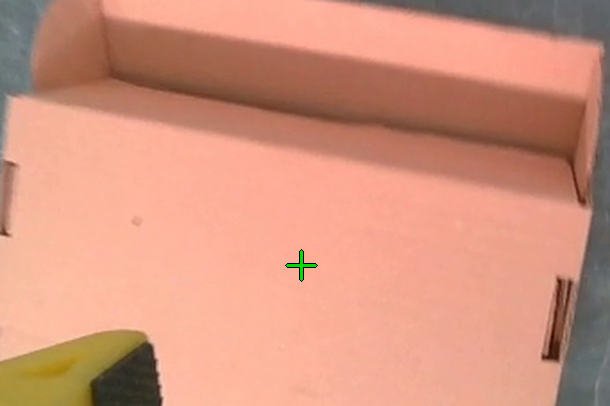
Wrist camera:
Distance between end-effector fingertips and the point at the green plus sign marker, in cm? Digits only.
8.1
